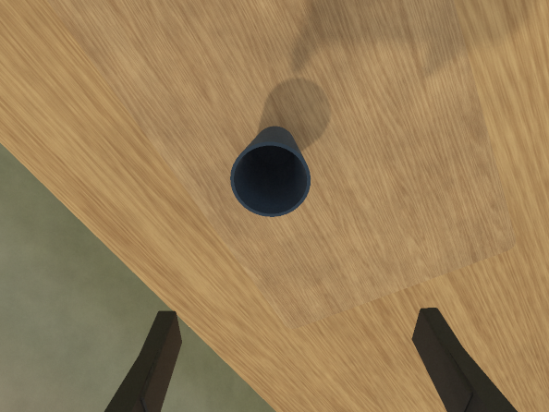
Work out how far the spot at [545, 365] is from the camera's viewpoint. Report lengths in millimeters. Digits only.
497
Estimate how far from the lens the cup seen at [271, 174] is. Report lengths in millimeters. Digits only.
337
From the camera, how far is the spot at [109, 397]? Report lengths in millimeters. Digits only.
566
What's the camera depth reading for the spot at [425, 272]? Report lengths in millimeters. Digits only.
423
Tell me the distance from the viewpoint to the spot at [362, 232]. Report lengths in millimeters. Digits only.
399
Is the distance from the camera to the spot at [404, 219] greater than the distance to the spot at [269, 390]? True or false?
false
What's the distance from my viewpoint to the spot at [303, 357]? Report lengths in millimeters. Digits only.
510
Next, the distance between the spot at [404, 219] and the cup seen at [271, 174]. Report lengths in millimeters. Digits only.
183
